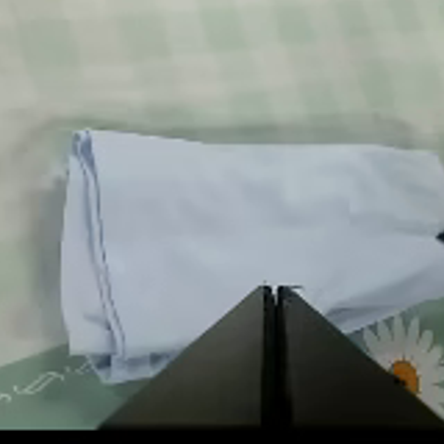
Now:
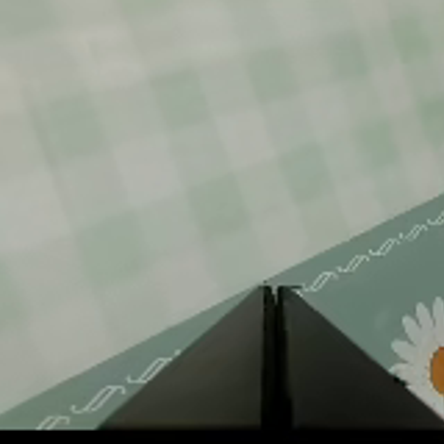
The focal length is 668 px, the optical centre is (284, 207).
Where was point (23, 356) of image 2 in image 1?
[26, 320]
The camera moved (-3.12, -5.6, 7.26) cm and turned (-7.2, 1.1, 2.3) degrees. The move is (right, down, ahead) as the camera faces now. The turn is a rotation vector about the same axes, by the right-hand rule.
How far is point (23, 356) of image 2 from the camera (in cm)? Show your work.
In image 1: (26, 320)
Lens distortion: small
Corrected for the turn = (26, 320) rotated by (7.2, -1.1, -2.3) degrees = (18, 246)
Disparity in y = 246 − 356 = -110 px
Pixels from centre = 246 − 207 = 39 px
Depth = (focal length × move down − pixels from centre × move ahead) / disparity = (668 × (-5.6) − 39 × 7.26) / (-110) = (-3740.8 − 283.14) / (-110) = -4023.94 / (-110) = 36.6 cm
